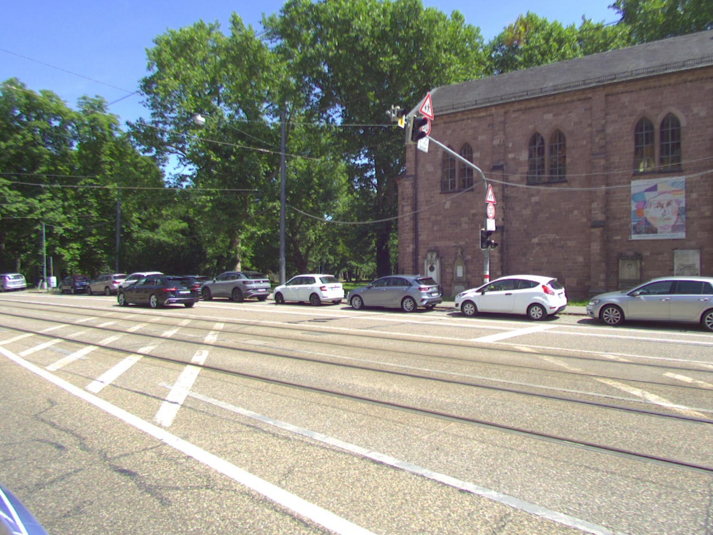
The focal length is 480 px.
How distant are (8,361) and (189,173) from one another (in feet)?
91.7

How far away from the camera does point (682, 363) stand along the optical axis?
7.80 meters

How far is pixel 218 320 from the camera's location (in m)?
17.3

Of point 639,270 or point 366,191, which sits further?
point 366,191

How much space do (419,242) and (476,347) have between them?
16.1 m

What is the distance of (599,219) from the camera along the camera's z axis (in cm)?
2039

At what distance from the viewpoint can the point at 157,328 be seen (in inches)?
573

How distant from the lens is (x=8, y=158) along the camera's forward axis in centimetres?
4637

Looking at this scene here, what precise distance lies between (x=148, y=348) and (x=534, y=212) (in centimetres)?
1815

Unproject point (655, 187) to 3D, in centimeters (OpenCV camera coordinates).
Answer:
(1274, -333, 1952)

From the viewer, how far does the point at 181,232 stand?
2331 inches

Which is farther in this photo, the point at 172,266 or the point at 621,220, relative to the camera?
the point at 172,266

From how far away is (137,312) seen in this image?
21751 mm

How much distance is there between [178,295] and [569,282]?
1725cm

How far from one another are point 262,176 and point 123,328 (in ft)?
87.2

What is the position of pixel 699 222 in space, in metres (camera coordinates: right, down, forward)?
(14.10, -1.80, 18.70)

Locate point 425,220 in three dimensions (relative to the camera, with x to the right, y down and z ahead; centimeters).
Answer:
(374, -247, 2554)

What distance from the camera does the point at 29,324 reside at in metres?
16.0

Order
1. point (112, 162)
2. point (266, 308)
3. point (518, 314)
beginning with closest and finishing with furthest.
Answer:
point (518, 314)
point (266, 308)
point (112, 162)

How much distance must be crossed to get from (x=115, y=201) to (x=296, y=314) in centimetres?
3750

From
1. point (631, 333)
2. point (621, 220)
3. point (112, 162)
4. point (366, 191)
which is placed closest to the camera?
point (631, 333)

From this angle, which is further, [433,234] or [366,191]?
[366,191]

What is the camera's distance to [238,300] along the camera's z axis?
25581mm
